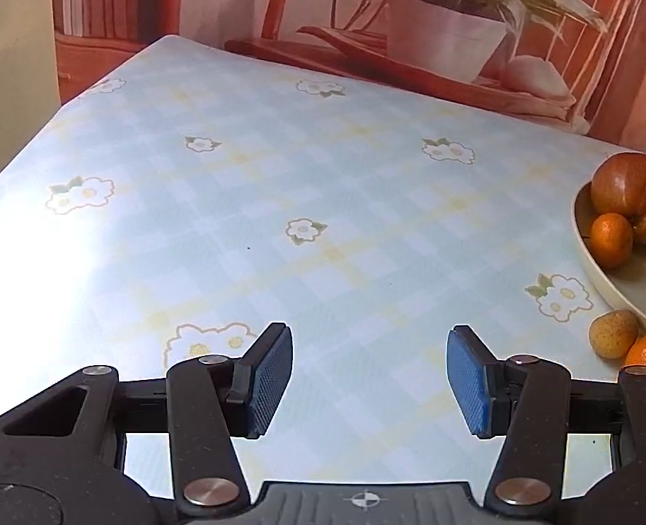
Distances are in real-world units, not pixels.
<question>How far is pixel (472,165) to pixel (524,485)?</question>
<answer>I get 36.5 cm.</answer>
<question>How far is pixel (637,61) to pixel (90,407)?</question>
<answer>I get 66.7 cm.</answer>
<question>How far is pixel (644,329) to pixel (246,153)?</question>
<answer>I get 28.6 cm.</answer>
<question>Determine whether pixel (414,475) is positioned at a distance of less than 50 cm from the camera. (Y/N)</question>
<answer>Y</answer>
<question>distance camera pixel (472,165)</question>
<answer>39.9 cm from the camera.</answer>
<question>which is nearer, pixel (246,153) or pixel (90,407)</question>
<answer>Should be pixel (90,407).</answer>
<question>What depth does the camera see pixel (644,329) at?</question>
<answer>Pixel (644,329) sits about 25.9 cm away.</answer>
